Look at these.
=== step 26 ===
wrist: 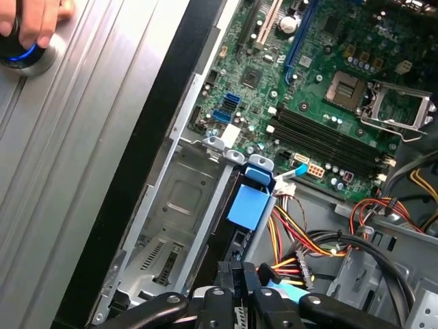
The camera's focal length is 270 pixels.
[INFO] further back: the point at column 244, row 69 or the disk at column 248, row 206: The point at column 244, row 69.
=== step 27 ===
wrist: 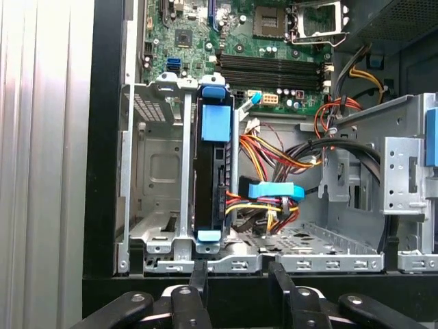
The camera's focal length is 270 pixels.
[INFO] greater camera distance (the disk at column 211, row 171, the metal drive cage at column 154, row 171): The metal drive cage.
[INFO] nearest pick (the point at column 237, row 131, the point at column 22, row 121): The point at column 237, row 131.
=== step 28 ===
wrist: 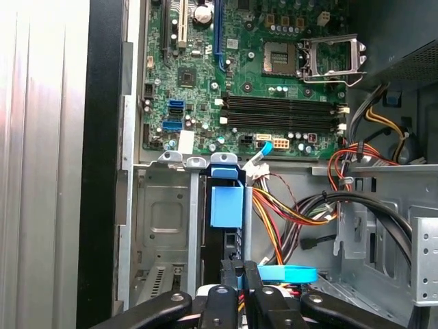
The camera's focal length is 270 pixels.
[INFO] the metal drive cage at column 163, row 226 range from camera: 32.0 cm.
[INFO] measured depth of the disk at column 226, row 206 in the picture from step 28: 17.3 cm.
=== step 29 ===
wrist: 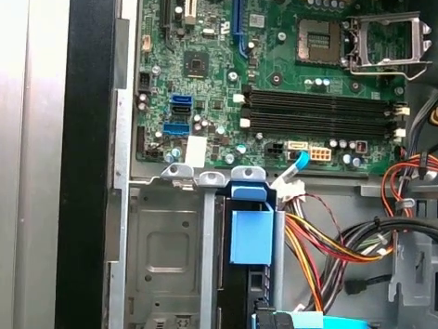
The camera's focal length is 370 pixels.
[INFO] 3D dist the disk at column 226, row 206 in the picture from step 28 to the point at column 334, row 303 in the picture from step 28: 8.6 cm.
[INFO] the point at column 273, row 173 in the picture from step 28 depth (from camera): 33.1 cm.
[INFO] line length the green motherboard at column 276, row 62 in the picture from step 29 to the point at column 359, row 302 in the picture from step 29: 23.7 cm.
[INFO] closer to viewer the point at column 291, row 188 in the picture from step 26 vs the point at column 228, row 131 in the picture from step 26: The point at column 228, row 131 in the picture from step 26.
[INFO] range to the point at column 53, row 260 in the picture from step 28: 31.1 cm.
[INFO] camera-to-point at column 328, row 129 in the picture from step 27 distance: 32.4 cm.
